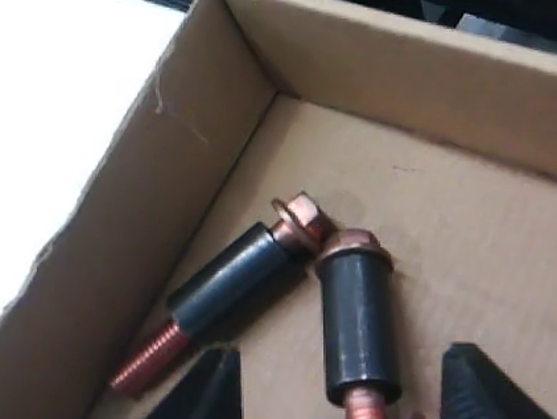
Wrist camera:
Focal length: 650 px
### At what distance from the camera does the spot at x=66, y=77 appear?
About 26.2 cm

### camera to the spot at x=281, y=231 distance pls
About 18.4 cm

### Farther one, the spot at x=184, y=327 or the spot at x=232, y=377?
The spot at x=184, y=327

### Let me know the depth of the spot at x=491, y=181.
About 18.0 cm

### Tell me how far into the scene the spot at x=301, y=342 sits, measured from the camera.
About 18.3 cm

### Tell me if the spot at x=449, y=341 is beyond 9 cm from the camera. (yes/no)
Yes

